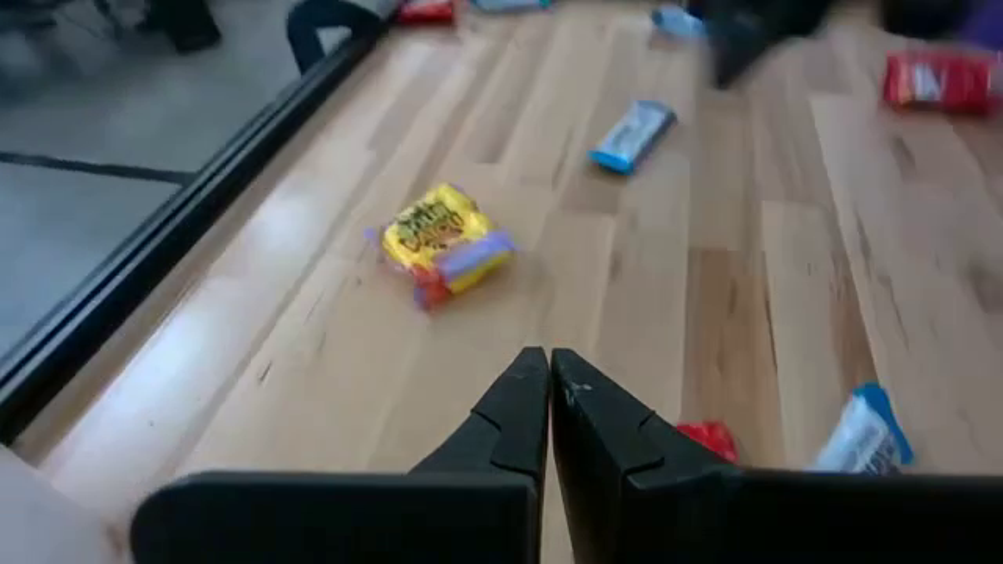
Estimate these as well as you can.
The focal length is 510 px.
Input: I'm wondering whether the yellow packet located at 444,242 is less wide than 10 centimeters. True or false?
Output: true
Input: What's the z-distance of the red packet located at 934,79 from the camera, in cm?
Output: about 38.2 centimeters
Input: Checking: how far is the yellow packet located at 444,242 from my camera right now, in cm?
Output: about 29.7 centimeters
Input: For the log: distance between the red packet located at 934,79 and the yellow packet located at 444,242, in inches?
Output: about 15.6 inches
